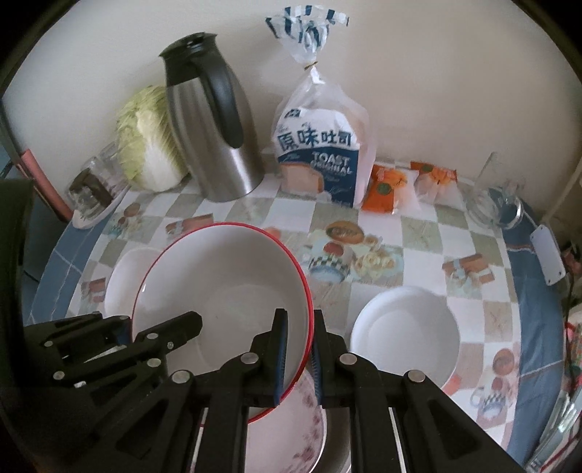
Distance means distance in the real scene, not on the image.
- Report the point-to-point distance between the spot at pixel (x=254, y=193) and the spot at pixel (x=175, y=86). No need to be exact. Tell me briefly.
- About 9 inches.
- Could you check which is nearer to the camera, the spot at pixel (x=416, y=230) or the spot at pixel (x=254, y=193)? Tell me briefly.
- That's the spot at pixel (x=416, y=230).
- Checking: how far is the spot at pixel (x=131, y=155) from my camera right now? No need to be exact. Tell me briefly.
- Its depth is about 11 inches.
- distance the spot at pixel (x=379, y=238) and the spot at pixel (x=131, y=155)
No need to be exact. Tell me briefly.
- Best guess: 17 inches.
